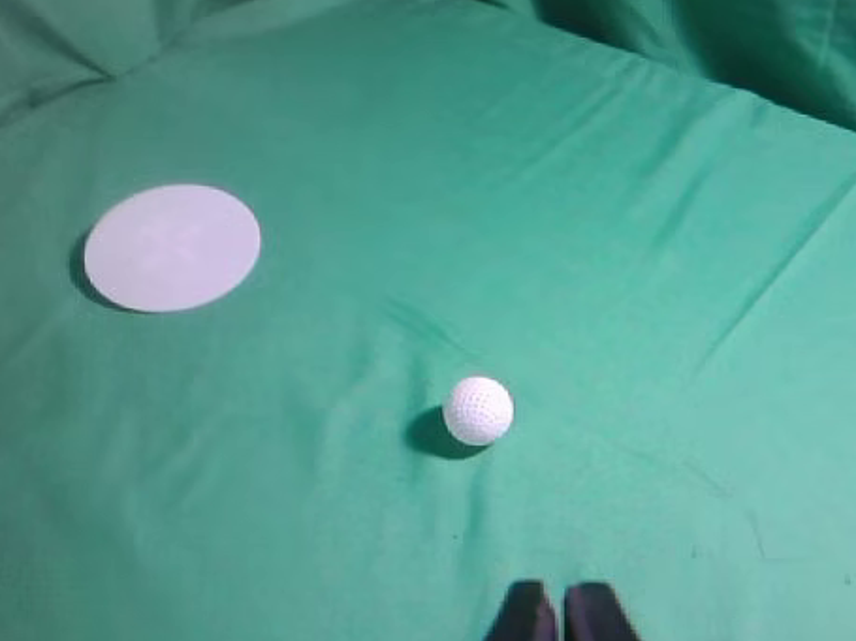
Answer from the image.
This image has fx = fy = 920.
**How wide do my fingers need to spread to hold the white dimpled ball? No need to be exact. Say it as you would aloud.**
four centimetres

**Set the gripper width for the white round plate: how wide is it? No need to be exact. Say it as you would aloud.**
twelve centimetres

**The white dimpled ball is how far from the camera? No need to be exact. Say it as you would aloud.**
fifty-two centimetres

